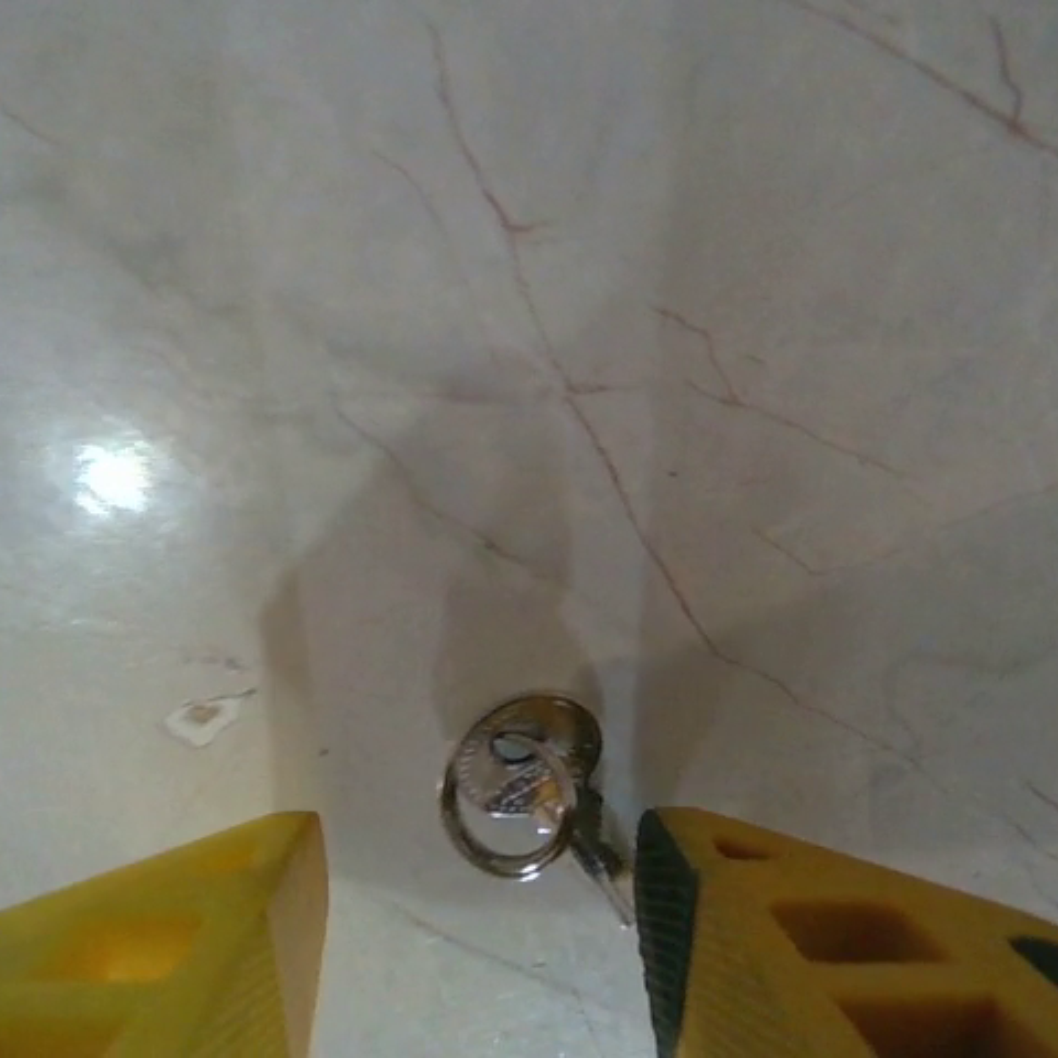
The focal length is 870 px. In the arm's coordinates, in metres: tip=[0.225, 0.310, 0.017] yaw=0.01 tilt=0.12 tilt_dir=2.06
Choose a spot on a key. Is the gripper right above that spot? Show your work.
Key: at (527, 807)
Spot straight below the gripper: (483, 836)
Gap right in the picture ≈ 0.005 m
Gap up in the picture ≈ 0.004 m
Picture right, in the arm's axes = (cos(yaw), sin(yaw)) = (cos(0.01), sin(0.01)) = (1.000, 0.010)
Picture up, in the arm's axes = (-sin(yaw), cos(yaw)) = (-0.010, 1.000)
Move = gap right · picture right + gap up · picture up = 0.005 · (1.000, 0.010) + 0.004 · (-0.010, 1.000) = (0.005, 0.004) m
Goal = tip + move = (0.225, 0.310) + (0.005, 0.004) = (0.230, 0.314) m
Distance to move = √(0.005² + 0.004²) = 0.006 m
Lined up (within 0.02 m)? 0.006 < 0.02, so yes
